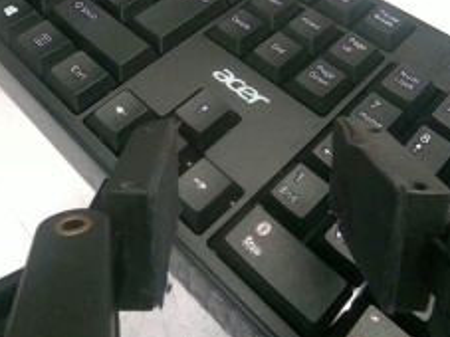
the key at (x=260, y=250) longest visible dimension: 3.2 cm
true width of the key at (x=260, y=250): 1.7 cm
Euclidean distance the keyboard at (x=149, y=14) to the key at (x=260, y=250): 10.0 cm
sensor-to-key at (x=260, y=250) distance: 11.5 cm
